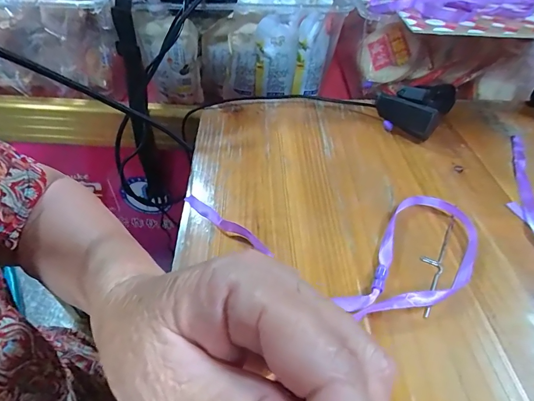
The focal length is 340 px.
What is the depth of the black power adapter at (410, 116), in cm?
38.9
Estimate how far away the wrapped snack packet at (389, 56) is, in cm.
47.1
